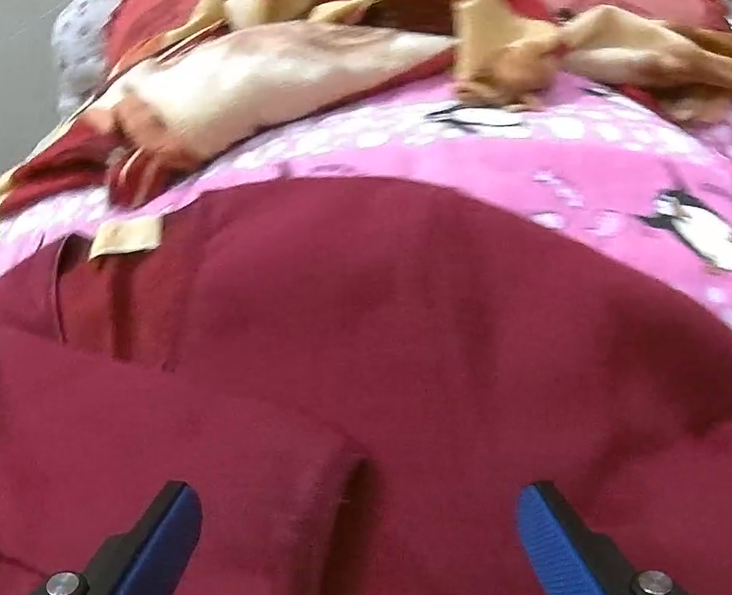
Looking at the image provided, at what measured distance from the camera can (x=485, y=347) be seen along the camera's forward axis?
149 millimetres

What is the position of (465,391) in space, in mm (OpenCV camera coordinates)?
(31, 29, 146)

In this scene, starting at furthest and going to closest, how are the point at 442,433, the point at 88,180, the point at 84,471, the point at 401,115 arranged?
1. the point at 88,180
2. the point at 401,115
3. the point at 84,471
4. the point at 442,433

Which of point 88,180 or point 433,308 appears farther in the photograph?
point 88,180

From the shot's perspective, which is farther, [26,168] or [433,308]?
[26,168]

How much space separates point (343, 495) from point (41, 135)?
5.030 ft

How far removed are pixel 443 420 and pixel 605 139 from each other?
162 mm

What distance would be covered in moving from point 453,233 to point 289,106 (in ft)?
0.509

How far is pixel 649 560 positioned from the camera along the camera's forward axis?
101mm

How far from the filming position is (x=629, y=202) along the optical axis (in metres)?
0.187

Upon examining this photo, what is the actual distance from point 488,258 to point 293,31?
22.3 cm

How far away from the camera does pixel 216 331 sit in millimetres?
182

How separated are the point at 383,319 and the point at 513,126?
5.02 inches

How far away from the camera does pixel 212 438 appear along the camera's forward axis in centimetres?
15.8

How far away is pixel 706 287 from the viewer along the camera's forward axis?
164 mm

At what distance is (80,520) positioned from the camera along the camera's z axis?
15.5cm

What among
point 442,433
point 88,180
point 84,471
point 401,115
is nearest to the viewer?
point 442,433

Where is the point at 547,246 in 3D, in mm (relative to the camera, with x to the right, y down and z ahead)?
(63, -19, 157)

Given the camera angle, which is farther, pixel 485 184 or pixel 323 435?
pixel 485 184

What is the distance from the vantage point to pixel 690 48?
26.6 centimetres

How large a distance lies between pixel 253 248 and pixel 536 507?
142mm

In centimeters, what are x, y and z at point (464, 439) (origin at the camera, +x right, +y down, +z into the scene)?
(3.1, 4.3, 13.9)

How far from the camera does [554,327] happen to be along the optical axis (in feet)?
0.471
